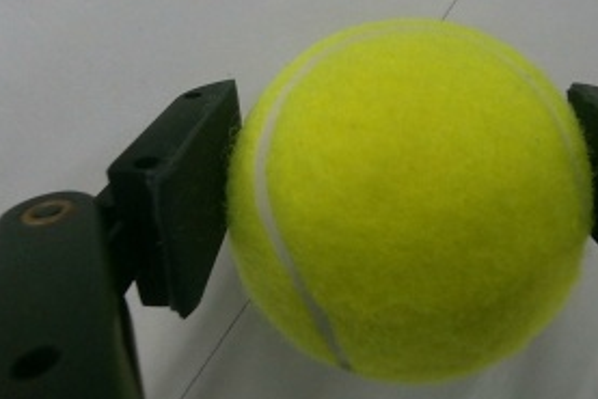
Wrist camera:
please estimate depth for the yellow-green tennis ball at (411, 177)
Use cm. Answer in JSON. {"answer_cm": 7.7}
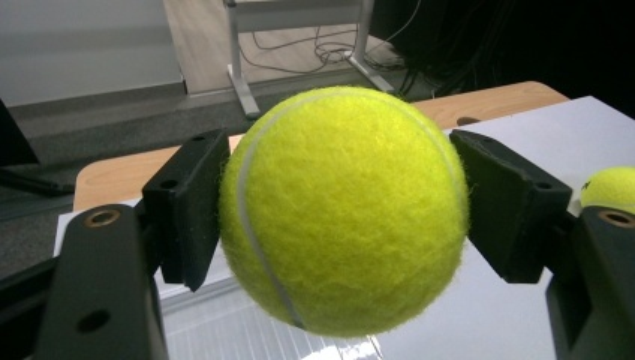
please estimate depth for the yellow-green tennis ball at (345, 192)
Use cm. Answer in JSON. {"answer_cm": 7.7}
